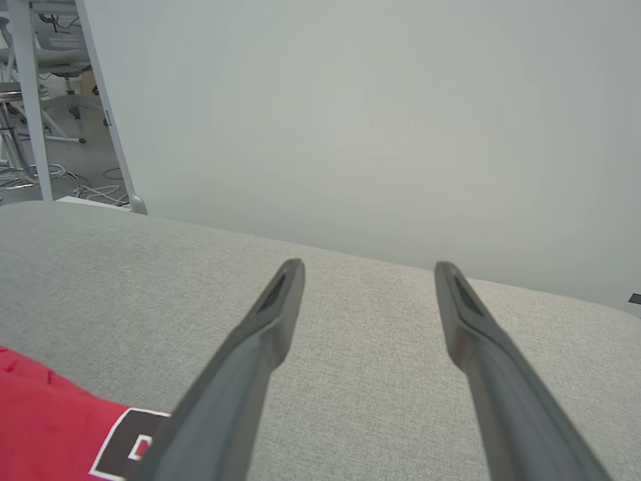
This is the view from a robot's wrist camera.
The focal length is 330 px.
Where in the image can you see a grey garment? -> The camera can't see the grey garment from here.
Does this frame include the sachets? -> No
